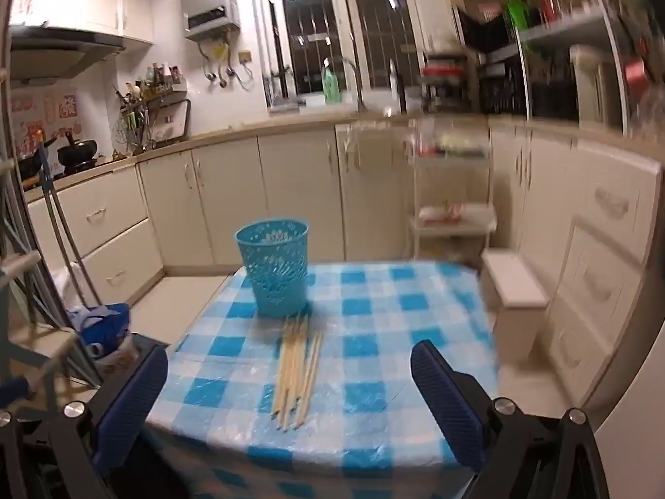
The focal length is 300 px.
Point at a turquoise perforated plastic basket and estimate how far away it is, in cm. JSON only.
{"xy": [272, 247], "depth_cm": 48.7}
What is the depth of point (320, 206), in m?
1.433
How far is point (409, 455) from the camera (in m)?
0.263
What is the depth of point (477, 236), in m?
1.192
